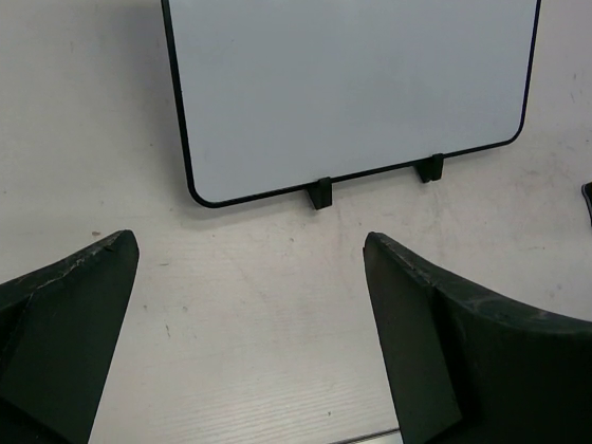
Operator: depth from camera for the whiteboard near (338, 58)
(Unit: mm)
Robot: 382
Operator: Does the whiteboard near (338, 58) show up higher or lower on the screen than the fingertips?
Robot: higher
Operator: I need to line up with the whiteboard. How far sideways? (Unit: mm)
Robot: 73 to the right
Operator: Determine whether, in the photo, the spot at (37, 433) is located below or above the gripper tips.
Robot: below
